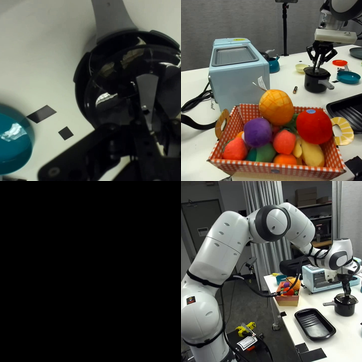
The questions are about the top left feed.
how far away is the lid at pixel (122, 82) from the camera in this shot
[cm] 15.8 centimetres.
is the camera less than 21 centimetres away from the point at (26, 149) No.
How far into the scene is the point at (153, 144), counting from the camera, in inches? 3.7 inches.
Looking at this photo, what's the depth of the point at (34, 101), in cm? 27.1 centimetres.
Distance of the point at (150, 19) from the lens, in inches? 8.8 inches.
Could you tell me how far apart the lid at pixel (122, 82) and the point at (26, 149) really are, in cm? 21.1 centimetres.
